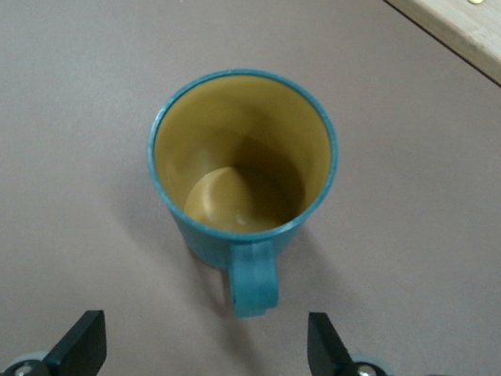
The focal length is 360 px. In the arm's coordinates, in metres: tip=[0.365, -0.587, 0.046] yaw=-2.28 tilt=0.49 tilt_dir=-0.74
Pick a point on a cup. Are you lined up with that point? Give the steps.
Cup: at (243, 151)
Spot straight below the gripper: (211, 338)
Offset right in the image ≈ 0.022 m
Offset up in the image ≈ 0.114 m
Image right, in the arm's axes = (cos(yaw), sin(yaw)) = (cos(-2.28), sin(-2.28)) = (-0.651, -0.759)
Image up, in the arm's axes = (-sin(yaw), cos(yaw)) = (0.759, -0.651)
Move = offset right · image right + offset up · image up = 0.022 · (-0.651, -0.759) + 0.114 · (0.759, -0.651) = (0.072, -0.091) m
New position = tip + move = (0.365, -0.587) + (0.072, -0.091) = (0.437, -0.678) m
Length of the move = √(0.072² + (-0.091)²) = 0.116 m
Lined up (within 0.02 m)? 0.116 ≥ 0.02, so no
